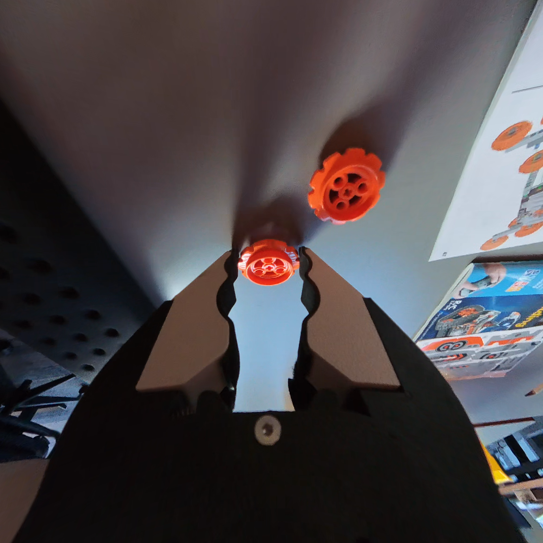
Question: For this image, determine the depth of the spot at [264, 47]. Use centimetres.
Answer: 9.0 centimeters

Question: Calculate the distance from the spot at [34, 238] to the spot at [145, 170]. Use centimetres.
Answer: 6.5 centimeters

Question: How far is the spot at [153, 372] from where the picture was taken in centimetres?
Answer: 6.6 centimeters

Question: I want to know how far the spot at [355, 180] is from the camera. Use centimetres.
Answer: 12.0 centimeters

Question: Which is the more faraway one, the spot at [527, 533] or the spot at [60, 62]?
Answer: The spot at [527, 533]

